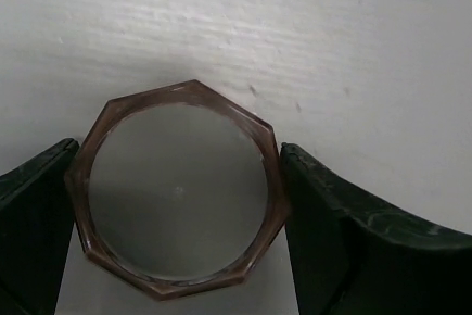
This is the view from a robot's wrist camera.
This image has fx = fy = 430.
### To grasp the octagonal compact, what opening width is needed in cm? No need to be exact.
6 cm

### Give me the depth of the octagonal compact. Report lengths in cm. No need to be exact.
13 cm

